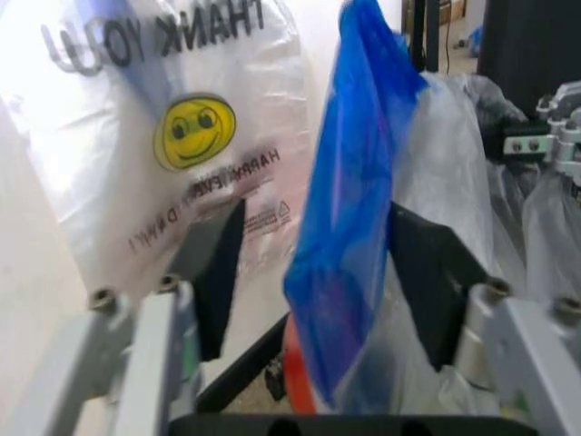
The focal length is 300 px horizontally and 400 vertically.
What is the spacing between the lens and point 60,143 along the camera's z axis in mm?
241

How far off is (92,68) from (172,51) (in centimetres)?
9.9

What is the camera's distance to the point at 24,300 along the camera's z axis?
301mm

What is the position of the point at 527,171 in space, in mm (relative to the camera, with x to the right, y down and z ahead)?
(186, -28, 229)

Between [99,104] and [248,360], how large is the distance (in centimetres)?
39.0

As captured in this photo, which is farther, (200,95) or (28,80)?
(200,95)

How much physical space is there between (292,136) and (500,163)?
0.258 m

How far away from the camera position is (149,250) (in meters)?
0.308

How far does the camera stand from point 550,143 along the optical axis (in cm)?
21.3

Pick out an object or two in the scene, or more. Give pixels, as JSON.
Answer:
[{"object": "bag", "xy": [349, 208]}]

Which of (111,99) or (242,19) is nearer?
(111,99)

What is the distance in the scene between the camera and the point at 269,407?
0.506 metres

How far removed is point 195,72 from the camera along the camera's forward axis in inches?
13.54

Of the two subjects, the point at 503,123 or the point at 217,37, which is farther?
the point at 217,37

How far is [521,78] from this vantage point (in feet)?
1.957

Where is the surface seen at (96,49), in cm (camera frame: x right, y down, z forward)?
(-16.7, -11.0, 25.3)

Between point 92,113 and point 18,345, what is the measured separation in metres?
0.209

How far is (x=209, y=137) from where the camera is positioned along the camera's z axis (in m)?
0.371
